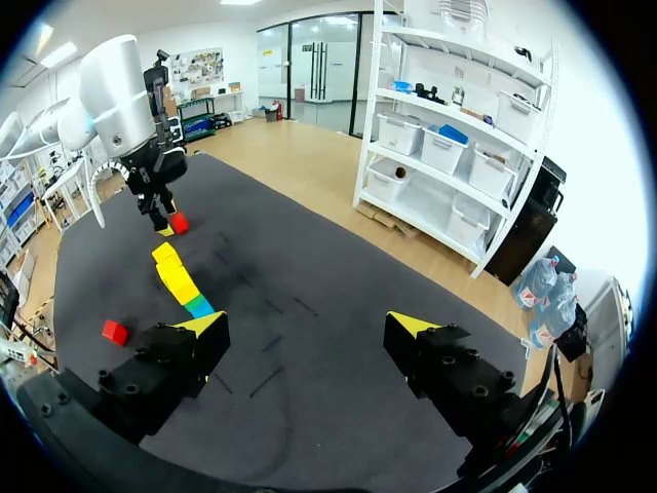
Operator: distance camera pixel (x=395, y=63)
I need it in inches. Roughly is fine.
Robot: About 46 in.
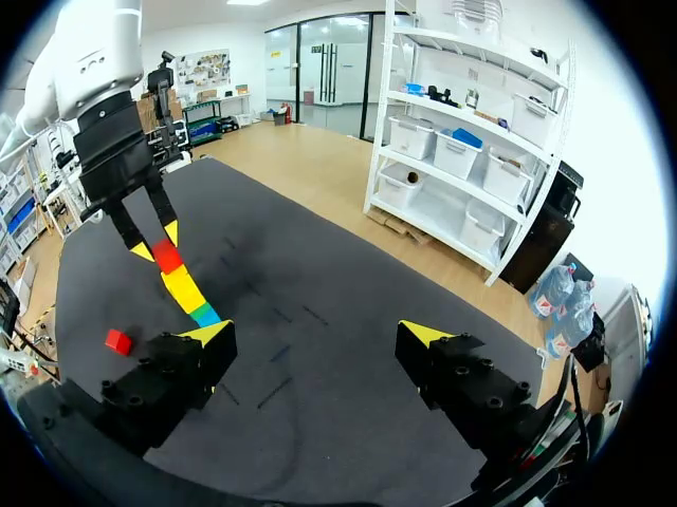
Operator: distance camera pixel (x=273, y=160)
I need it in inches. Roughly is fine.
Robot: About 92 in.
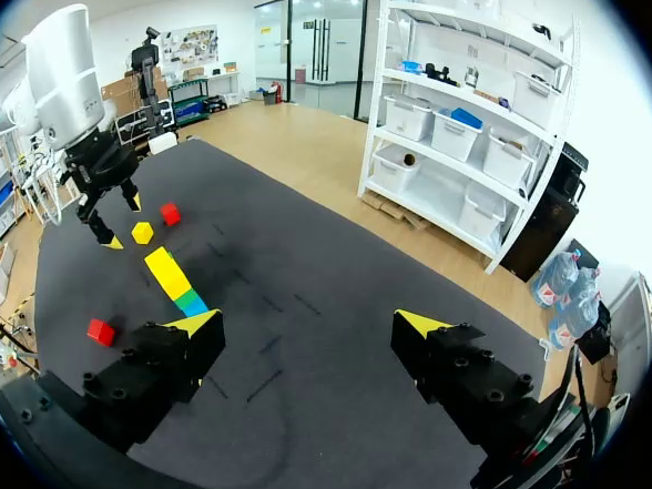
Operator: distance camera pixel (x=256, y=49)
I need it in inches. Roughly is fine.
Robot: About 112 in.
